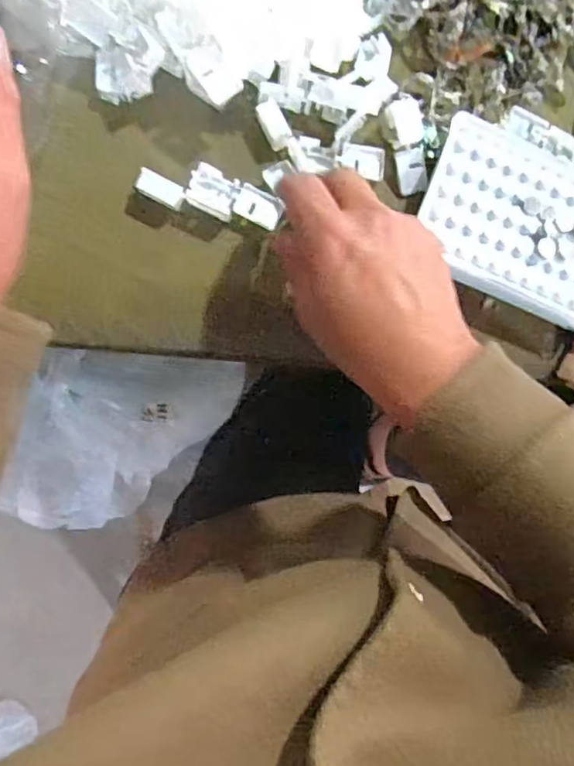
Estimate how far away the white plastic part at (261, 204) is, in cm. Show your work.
Endpoints: (234, 195), (282, 219)
Actual span: about 3.2 cm
Span in the image = sqrt((282 - 234)^2 + (219 - 195)^2) = 54 px
Focal length: about 600 px
Depth = focal length * actual span / span in the image = 600 * 3.2 / 54 = 35.6 cm
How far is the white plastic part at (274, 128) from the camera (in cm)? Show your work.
Endpoints: (261, 101), (286, 149)
Actual span: about 3.3 cm
Span in the image = sqrt((286 - 261)^2 + (149 - 101)^2) = 54 px
Depth = focal length * actual span / span in the image = 600 * 3.3 / 54 = 36.7 cm
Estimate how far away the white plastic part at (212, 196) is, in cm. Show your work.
Endpoints: (188, 180), (233, 203)
Actual span: about 3.0 cm
Span in the image = sqrt((233 - 188)^2 + (203 - 180)^2) = 51 px
Depth = focal length * actual span / span in the image = 600 * 3.0 / 51 = 35.3 cm
